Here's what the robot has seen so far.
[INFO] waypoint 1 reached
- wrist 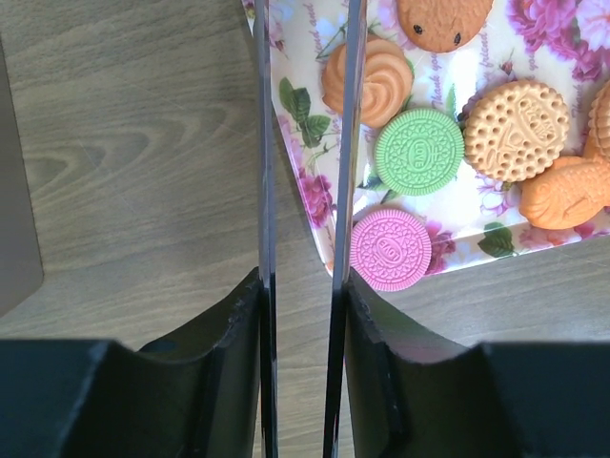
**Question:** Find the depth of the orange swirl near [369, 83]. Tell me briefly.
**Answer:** The camera is 16.8 cm from the orange swirl near [369, 83].

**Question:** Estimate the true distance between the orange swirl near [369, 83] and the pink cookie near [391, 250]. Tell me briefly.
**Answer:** Roughly 8.5 cm in a straight line.

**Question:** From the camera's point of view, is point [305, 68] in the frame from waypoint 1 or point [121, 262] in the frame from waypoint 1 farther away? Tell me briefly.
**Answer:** Point [121, 262] in the frame from waypoint 1 is more distant.

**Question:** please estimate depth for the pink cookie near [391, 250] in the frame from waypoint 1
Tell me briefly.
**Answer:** Approximately 19.9 cm.

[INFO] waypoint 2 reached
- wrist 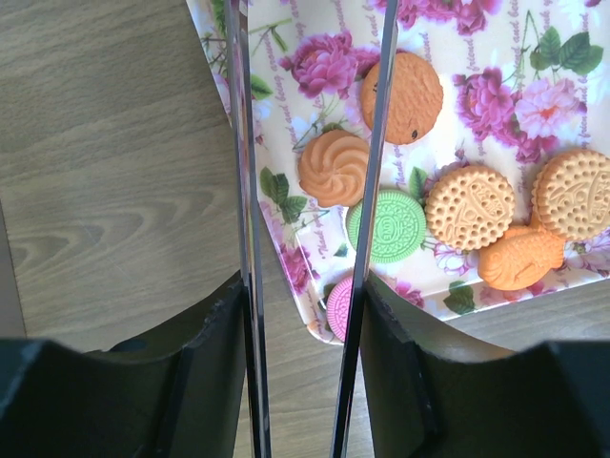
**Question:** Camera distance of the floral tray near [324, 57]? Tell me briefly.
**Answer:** The depth is 18.2 cm.

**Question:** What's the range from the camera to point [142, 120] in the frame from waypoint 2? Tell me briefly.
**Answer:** Looks like 19.7 cm.

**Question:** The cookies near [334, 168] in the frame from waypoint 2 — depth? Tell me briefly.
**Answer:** That's 19.0 cm.

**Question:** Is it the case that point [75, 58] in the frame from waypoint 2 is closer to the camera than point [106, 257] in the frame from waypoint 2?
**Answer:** Yes

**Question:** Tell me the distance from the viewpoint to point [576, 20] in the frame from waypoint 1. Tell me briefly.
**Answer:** Maybe 16.7 cm.

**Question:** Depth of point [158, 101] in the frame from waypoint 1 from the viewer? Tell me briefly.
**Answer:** Maybe 18.9 cm.

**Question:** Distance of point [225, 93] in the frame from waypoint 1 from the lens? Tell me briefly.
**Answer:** Approximately 18.7 cm.

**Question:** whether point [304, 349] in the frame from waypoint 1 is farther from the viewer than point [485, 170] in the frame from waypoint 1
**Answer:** Yes

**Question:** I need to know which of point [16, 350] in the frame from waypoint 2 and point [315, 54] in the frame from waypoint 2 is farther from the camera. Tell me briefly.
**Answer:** Point [315, 54] in the frame from waypoint 2.

